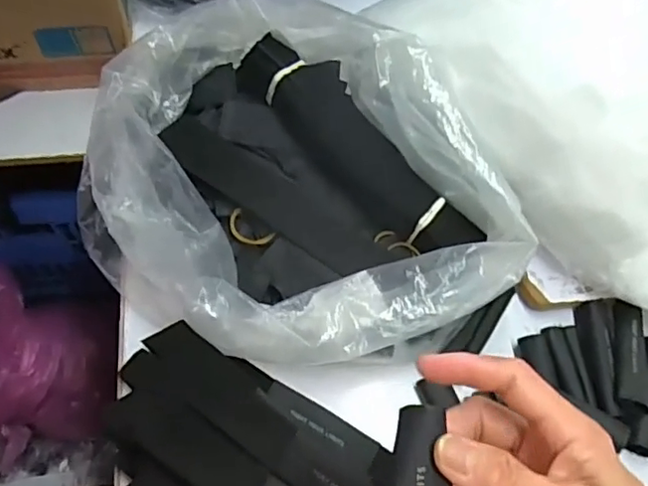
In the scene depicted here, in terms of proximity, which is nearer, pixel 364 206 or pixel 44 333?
pixel 364 206

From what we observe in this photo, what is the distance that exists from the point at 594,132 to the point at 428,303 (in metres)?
0.18

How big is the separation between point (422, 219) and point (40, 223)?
73.0 cm

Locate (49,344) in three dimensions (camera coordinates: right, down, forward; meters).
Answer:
(-0.480, 0.177, 1.012)

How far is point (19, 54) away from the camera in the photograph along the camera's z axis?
696 millimetres

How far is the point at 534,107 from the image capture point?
469mm

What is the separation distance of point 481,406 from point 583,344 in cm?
27.6

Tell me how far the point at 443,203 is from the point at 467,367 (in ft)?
0.89

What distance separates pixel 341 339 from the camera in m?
0.47

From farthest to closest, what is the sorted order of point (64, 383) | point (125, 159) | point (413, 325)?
point (64, 383) > point (125, 159) > point (413, 325)

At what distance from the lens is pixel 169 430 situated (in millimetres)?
439

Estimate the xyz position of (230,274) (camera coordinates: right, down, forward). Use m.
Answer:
(-0.083, 0.028, 0.511)

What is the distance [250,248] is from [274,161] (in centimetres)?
8.9

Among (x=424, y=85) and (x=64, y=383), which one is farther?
(x=64, y=383)

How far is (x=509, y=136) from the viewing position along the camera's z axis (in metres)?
0.49

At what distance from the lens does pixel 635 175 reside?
454 millimetres

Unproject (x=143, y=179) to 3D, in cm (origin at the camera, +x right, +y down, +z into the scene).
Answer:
(-17.1, -6.0, 54.7)

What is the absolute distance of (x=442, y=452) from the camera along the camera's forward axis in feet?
0.83

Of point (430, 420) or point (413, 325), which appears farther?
point (413, 325)

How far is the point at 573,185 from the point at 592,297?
5.22 inches

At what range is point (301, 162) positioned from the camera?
1.883 ft

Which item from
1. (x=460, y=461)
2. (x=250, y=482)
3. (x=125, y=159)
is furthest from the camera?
(x=125, y=159)

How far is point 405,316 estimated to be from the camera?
18.76 inches
